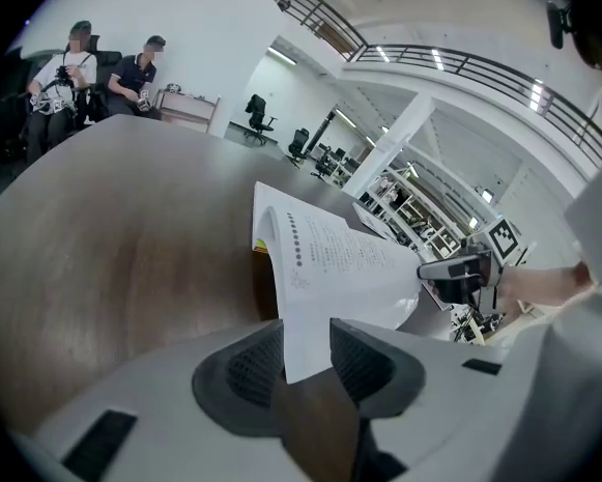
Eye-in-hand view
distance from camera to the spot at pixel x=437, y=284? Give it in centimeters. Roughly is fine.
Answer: Close to 22 cm.
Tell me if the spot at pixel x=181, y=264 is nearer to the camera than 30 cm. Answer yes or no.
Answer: yes
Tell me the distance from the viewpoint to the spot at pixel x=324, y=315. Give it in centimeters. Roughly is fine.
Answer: About 15 cm from the camera.
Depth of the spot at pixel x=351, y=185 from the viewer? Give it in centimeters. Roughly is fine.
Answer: Maybe 234 cm.
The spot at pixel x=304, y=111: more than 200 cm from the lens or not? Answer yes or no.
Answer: yes
